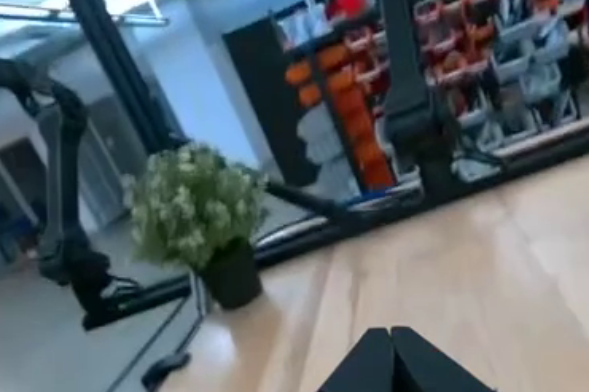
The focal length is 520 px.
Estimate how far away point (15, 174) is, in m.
4.575
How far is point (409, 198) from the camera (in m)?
0.783
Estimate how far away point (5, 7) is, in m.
4.120
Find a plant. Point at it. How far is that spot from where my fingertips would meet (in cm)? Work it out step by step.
Where the fingertips would meet: at (386, 349), depth ≈ 10.9 cm
Plant: at (195, 198), depth ≈ 61.5 cm
Forward = object depth − fingertip depth = 61.5 − 10.9 = 50.6 cm
Right of the fingertips ≈ -17.8 cm
Down from the fingertips ≈ -9.3 cm
Straight-line distance = √(forward² + right² + down²) = √(50.6² + (-17.8)² + (-9.3)²) = 54.4 cm
